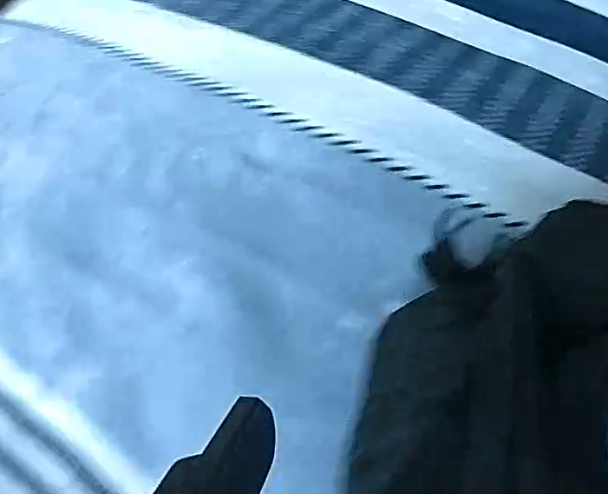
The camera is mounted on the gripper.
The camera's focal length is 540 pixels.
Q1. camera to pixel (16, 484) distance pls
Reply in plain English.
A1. The estimated depth of pixel (16, 484) from the camera is 20.9 centimetres.

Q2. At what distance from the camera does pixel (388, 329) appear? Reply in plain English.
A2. The z-distance from the camera to pixel (388, 329) is 25.2 centimetres.

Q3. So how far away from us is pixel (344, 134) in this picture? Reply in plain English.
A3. In this image, the depth of pixel (344, 134) is roughly 33.8 centimetres.

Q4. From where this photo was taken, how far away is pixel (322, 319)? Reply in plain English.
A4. From where the picture was taken, pixel (322, 319) is about 25.9 centimetres away.

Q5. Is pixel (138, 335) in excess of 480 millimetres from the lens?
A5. No.

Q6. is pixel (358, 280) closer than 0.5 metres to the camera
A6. Yes.

